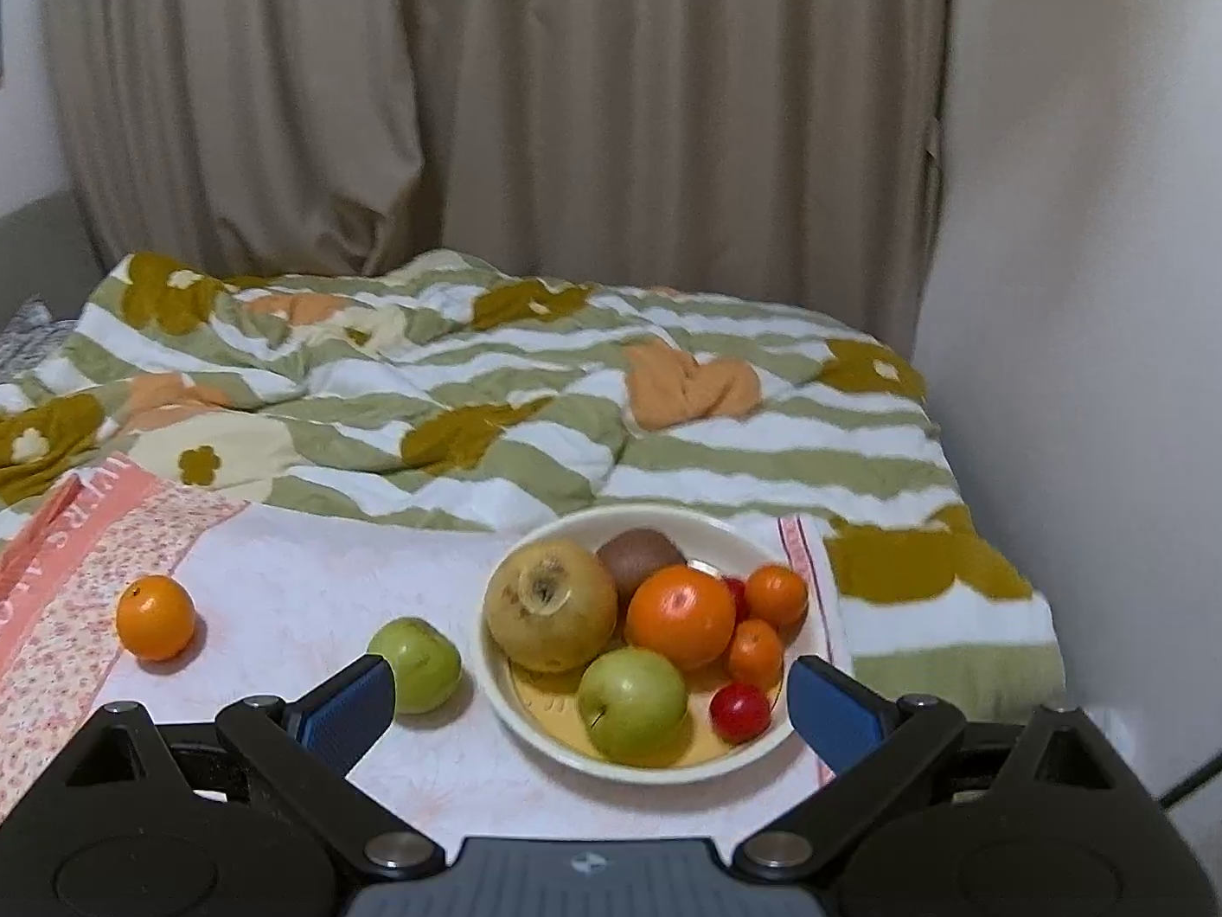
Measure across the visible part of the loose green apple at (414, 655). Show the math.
Actual size ≈ 5.4 cm
Edges: (399, 618), (437, 710)
Size in pixels = √((437 − 399)² + (710 − 618)²) = 100 px
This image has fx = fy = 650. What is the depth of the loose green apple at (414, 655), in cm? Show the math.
Distance from the camera = focal length × actual size ÷ size in pixels = 650 × 5.4 ÷ 100 = 35.1 cm
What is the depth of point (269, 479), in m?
0.806
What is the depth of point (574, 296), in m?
1.262
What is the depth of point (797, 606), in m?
0.353
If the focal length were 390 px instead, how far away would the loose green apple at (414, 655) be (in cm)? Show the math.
Distance from the camera = focal length × actual size ÷ size in pixels = 390 × 5.4 ÷ 100 = 21.1 cm
